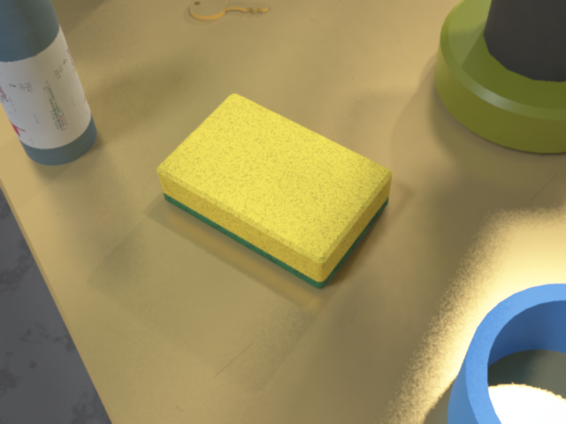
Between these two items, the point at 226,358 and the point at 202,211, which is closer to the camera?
the point at 226,358

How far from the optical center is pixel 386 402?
33.7 centimetres

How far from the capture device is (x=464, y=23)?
0.434 metres

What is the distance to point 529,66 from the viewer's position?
40.0 centimetres

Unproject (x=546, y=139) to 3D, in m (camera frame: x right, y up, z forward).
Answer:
(0.144, 0.040, 0.405)

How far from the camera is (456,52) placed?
42.0 centimetres

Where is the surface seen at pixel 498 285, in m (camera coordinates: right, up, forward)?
(0.108, -0.037, 0.371)

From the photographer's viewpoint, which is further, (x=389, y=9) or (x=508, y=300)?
(x=389, y=9)

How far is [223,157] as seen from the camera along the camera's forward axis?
1.278ft

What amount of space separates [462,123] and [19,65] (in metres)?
0.244

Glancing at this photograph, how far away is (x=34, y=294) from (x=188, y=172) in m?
0.946

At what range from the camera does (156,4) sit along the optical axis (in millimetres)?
508

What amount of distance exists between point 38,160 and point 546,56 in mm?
287

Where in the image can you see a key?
[220,8]

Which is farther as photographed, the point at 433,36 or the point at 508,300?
the point at 433,36

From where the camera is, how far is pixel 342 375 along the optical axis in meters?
0.346

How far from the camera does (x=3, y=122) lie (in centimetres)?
44.8

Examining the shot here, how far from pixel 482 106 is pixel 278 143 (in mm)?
115
